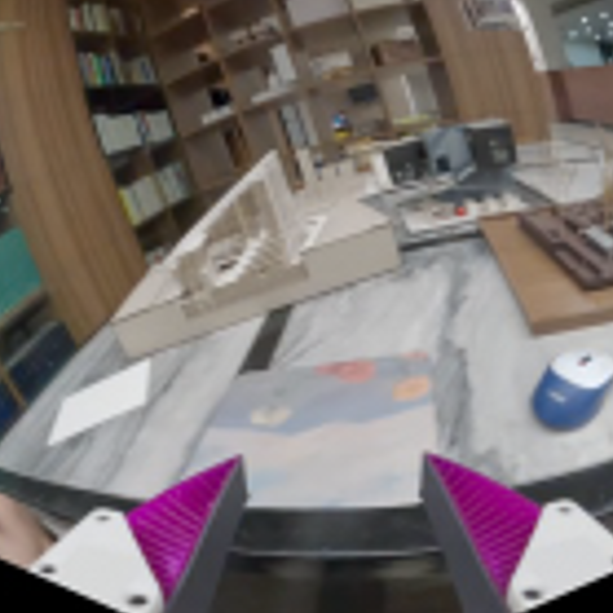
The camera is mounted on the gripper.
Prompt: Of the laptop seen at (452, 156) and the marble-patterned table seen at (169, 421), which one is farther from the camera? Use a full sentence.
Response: Comparing how far the marble-patterned table seen at (169, 421) and the laptop seen at (452, 156) are from the camera, the farther is the laptop.

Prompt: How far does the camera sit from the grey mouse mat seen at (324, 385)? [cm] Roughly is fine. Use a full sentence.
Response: The z-distance from the camera to the grey mouse mat seen at (324, 385) is 44 cm.

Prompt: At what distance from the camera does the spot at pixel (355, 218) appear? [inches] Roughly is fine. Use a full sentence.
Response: In this image, the depth of the spot at pixel (355, 218) is roughly 29 in.

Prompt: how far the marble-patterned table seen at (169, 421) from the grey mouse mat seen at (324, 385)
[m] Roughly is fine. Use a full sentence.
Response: The segment joining the marble-patterned table seen at (169, 421) and the grey mouse mat seen at (324, 385) has a length of 0.21 m.

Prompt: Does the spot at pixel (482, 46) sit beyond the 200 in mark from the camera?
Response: nope

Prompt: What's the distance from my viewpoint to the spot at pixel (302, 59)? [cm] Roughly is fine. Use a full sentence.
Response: From where the picture was taken, the spot at pixel (302, 59) is about 270 cm away.

